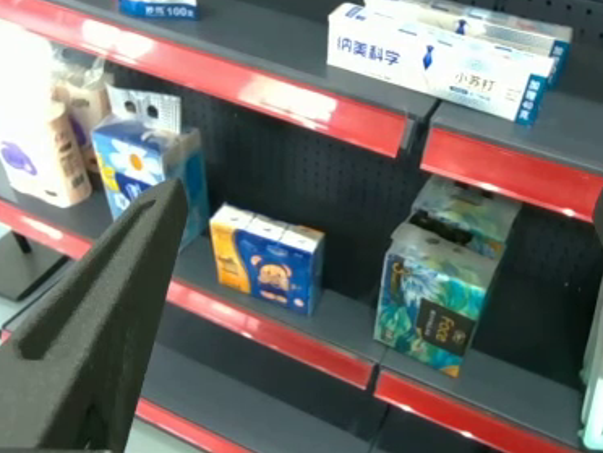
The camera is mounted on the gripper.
the point at 104,176 depth value: 86.2 cm
the point at 12,106 depth value: 87.5 cm
farther one between the point at 247,229 and the point at 563,208: the point at 247,229
straight-line distance the point at 563,208 to the point at 247,229: 42.8 cm
